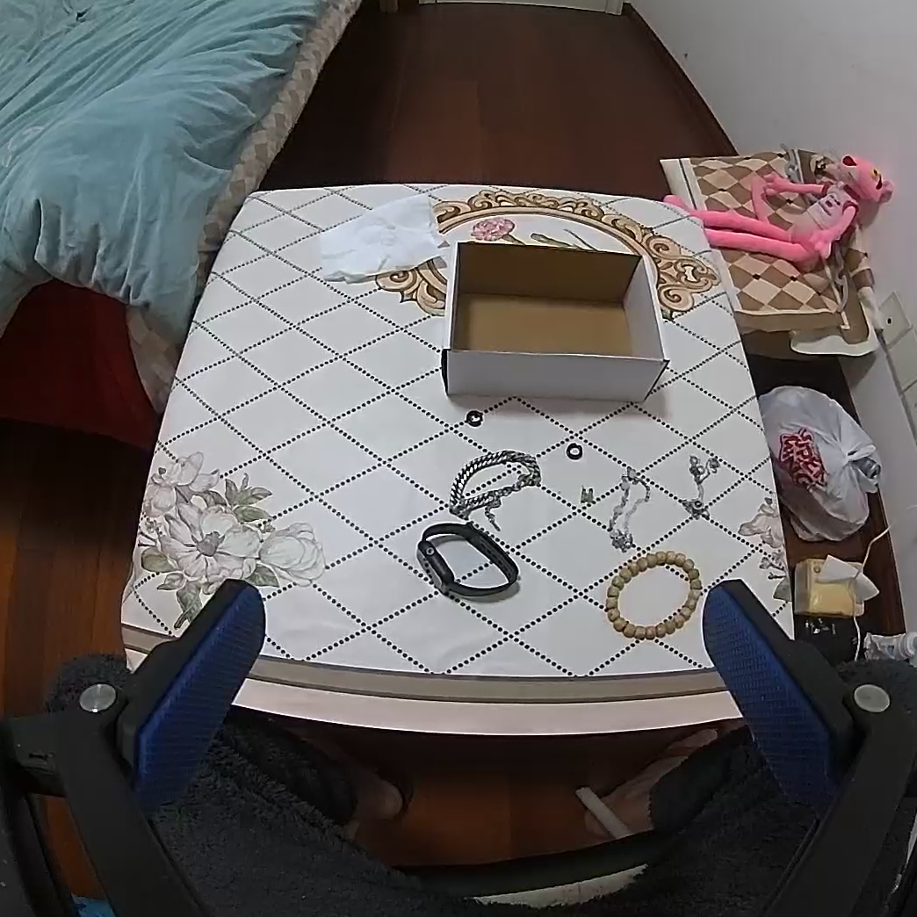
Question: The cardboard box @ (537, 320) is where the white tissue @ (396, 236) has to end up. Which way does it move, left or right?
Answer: right

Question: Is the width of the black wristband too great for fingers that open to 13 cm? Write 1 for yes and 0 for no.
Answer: 0

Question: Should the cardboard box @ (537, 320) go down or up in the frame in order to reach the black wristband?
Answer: down

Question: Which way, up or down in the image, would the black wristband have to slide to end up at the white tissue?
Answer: up

